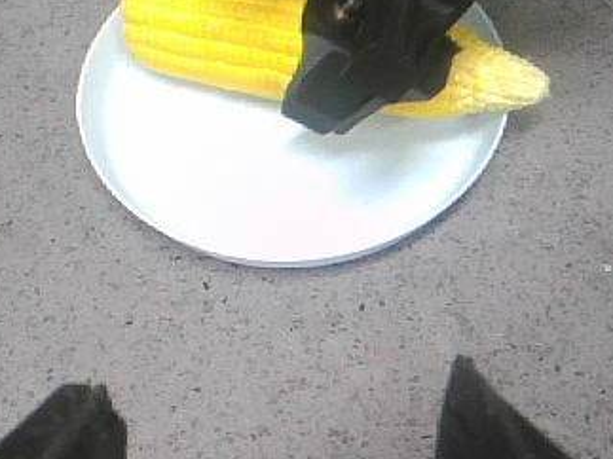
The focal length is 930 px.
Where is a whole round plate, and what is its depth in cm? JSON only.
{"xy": [224, 175], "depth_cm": 38.9}
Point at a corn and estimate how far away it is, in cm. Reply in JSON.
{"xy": [211, 23], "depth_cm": 38.1}
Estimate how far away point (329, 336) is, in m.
0.349
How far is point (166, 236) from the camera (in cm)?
37.8
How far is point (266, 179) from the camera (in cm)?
38.7
